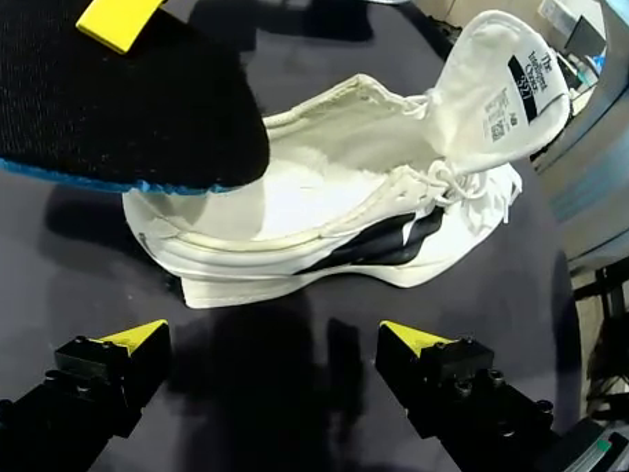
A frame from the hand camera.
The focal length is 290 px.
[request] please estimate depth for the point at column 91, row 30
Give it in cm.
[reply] 4.9 centimetres.
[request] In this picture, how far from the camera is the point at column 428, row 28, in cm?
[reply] 39.3 centimetres.
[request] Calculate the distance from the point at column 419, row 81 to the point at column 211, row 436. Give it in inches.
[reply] 16.4 inches.
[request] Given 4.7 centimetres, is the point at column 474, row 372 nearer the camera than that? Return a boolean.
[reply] False
